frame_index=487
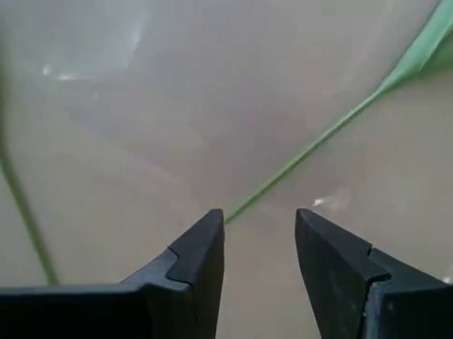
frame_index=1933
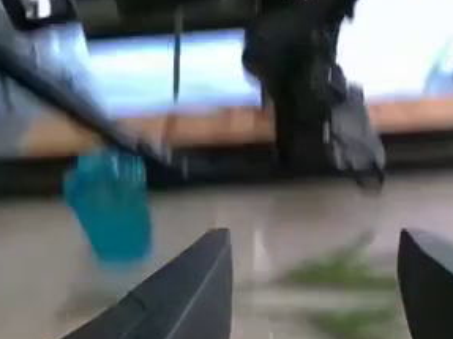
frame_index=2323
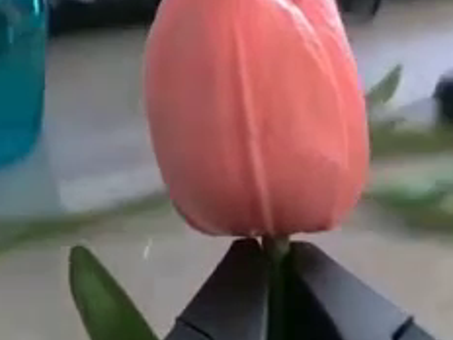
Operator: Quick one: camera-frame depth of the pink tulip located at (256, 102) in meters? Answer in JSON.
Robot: {"estimate_m": 0.098}
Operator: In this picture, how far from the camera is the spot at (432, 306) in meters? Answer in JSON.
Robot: {"estimate_m": 0.283}
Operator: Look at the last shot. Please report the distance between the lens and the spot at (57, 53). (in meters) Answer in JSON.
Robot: {"estimate_m": 0.376}
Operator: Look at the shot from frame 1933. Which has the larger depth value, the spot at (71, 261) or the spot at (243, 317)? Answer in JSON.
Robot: {"estimate": "spot at (71, 261)"}
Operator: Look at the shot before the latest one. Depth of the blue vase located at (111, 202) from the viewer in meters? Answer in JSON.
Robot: {"estimate_m": 0.438}
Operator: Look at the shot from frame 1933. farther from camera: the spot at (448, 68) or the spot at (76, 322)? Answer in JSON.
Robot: {"estimate": "spot at (448, 68)"}
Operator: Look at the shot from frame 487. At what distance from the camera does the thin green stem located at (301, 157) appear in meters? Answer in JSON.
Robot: {"estimate_m": 0.215}
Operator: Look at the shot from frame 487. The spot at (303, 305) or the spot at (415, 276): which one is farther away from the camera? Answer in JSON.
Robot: {"estimate": "spot at (303, 305)"}
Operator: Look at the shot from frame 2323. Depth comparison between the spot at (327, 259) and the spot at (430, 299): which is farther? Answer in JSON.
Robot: {"estimate": "spot at (430, 299)"}
